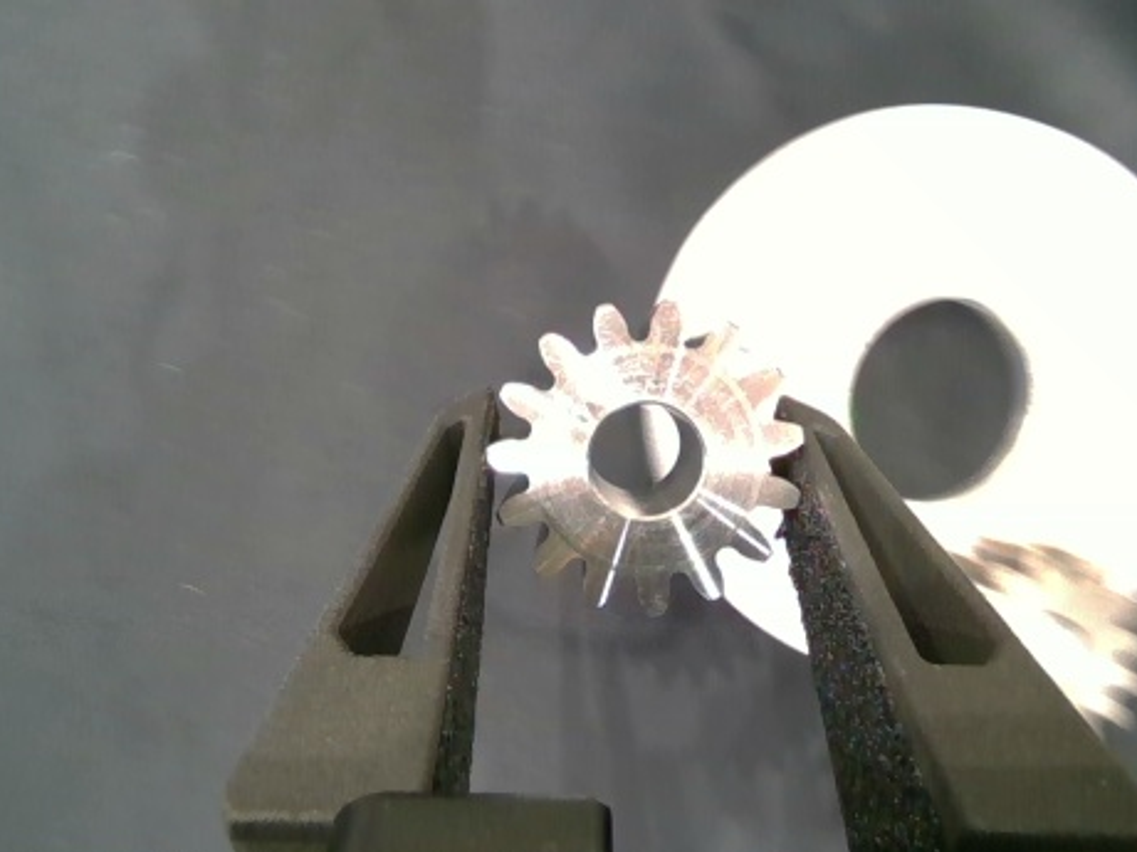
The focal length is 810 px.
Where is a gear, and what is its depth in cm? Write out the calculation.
Location: (646, 534)
Edge pixels: (509, 384), (770, 521)
Apparent size = √((770 − 509)² + (521 − 384)²) = 295 px
Physical size ≈ 3.9 cm
Distance = focal length × physical size / apparent size = 810 × 3.9 / 295 = 10.7 cm
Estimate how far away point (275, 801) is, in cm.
6.5
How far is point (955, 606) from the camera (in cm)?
8.5
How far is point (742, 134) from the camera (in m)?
0.194
